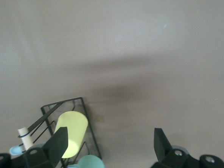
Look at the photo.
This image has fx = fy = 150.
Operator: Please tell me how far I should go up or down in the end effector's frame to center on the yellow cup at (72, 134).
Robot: down: 7.4 cm
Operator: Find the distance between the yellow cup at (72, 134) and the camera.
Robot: about 30.3 cm
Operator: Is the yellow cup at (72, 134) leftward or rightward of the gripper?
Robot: left
